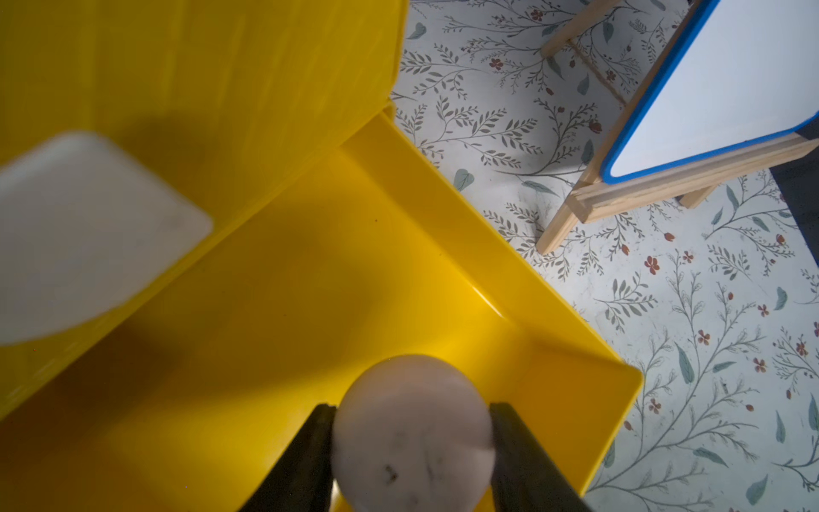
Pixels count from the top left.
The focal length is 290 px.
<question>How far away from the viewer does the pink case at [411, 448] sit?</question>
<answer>7.1 cm or so.</answer>
